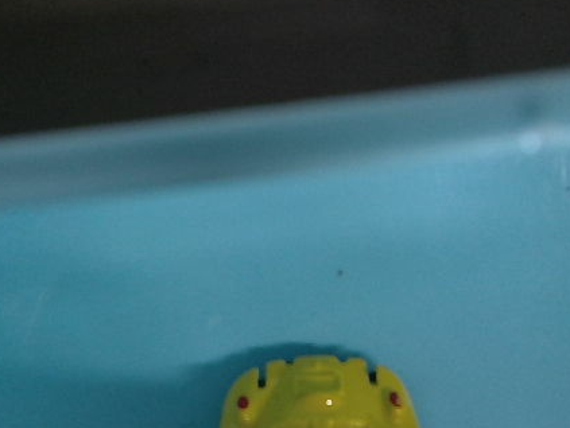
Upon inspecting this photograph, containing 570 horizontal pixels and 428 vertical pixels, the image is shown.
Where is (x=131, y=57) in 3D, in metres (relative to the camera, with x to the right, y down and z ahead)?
(-0.034, -0.035, 0.138)

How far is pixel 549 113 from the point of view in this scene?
13.8 cm

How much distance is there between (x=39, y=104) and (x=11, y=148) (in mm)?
13

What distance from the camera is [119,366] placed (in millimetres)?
151

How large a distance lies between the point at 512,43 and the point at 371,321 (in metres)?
0.07

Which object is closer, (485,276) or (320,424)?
(320,424)

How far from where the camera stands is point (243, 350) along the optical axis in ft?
0.49

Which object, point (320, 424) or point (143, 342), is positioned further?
point (143, 342)

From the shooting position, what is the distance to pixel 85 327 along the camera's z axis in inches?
5.88

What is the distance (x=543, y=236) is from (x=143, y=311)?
3.71 inches

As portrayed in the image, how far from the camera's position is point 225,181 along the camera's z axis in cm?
14.2

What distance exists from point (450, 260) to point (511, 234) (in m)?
0.01

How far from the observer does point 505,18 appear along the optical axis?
5.30 inches

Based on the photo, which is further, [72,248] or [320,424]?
[72,248]

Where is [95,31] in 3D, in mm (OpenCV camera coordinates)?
(-42, -40, 137)

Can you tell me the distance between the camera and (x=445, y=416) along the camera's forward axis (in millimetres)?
151

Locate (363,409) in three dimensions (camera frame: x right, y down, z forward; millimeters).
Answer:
(16, 40, 128)

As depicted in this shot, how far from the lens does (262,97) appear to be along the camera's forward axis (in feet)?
0.46

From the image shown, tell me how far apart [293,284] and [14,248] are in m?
0.07

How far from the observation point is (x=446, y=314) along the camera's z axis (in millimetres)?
146

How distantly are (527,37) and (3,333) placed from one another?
139 mm
